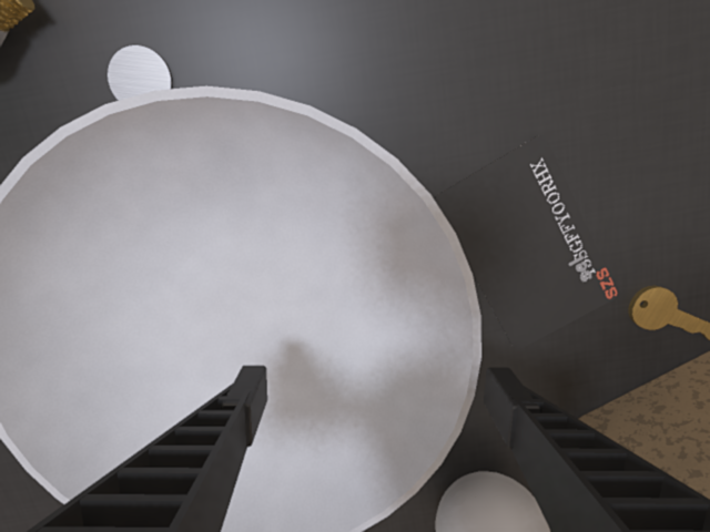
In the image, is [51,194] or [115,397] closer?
[51,194]

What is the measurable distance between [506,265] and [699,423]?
10.3 centimetres

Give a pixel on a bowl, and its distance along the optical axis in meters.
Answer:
[225, 278], 0.195 meters

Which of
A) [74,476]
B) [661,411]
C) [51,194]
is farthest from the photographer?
[661,411]

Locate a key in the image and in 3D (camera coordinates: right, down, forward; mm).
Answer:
(662, 311), at (144, 22, 206)

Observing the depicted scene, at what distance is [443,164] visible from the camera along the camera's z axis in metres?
0.189

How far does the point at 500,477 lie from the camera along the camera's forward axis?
20.9 cm

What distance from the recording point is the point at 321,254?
19.3 centimetres

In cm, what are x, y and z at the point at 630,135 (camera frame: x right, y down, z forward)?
(11.8, -5.6, 18.8)

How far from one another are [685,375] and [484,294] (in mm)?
106

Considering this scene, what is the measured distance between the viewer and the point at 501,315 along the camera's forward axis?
0.207 metres

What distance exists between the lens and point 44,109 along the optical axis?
179mm

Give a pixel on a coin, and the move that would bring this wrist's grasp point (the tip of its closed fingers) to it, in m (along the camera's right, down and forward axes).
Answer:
[138, 72], offset (-0.094, -0.120, 0.015)

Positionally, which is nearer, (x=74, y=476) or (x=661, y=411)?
(x=74, y=476)

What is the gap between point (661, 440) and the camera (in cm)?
18.9

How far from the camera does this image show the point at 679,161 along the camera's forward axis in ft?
0.628

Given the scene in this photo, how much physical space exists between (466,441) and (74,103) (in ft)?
0.776

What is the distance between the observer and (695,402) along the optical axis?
196 millimetres

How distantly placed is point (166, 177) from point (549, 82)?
0.524ft

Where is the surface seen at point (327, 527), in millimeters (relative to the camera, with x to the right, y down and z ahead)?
(-11, 109, 184)
